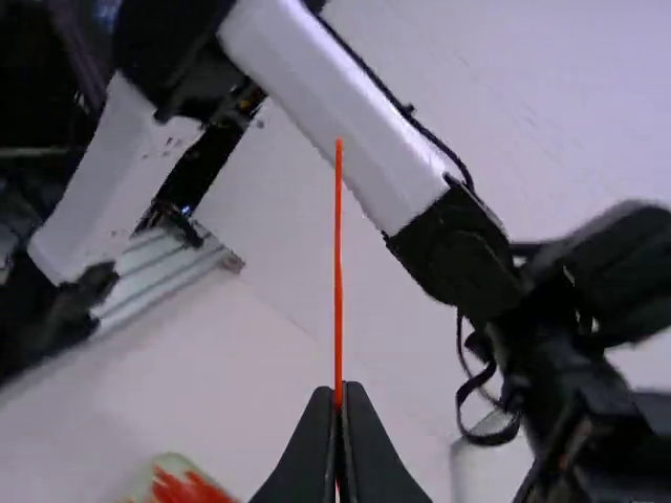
Operator: Need the closer of the spot at pixel column 393, row 37 and the spot at pixel column 323, row 357 to the camera. Tell me briefly.
Robot: The spot at pixel column 393, row 37 is closest.
Operator: Need the closer of the spot at pixel column 258, row 410 and the spot at pixel column 255, row 268 to the camera. Tell me briefly.
Robot: The spot at pixel column 258, row 410 is closest.
Operator: Need the closer of the spot at pixel column 218, row 451 and the spot at pixel column 259, row 381 to the camera. Tell me briefly.
Robot: The spot at pixel column 218, row 451 is closest.
Operator: How far is the spot at pixel column 297, row 325 from where the picture was taken? Tell me briefly.
Robot: Roughly 91.1 centimetres.
Operator: The spot at pixel column 393, row 37 is how far from the spot at pixel column 258, row 410? Tell me briefly.
Robot: roughly 67.1 centimetres
Operator: how far is it the spot at pixel column 255, row 268 to the spot at pixel column 218, row 451
Tell me briefly.
Robot: About 41.5 centimetres, straight-line.
